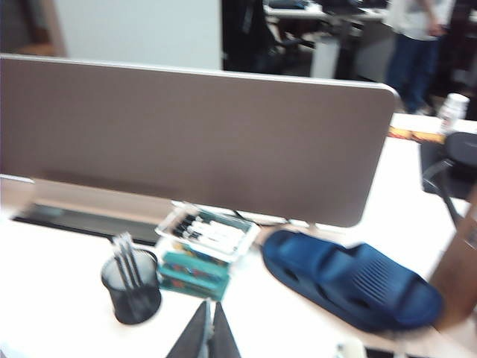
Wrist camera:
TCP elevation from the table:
45.5 centimeters
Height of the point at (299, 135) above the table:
23.6 centimeters
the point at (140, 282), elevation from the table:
9.2 centimeters
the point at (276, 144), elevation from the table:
21.1 centimeters
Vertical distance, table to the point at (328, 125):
26.2 centimeters
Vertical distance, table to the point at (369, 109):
30.0 centimeters
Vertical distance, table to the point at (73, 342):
0.0 centimeters
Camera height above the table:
54.1 centimeters
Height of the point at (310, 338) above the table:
0.0 centimeters
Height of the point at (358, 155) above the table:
20.8 centimeters
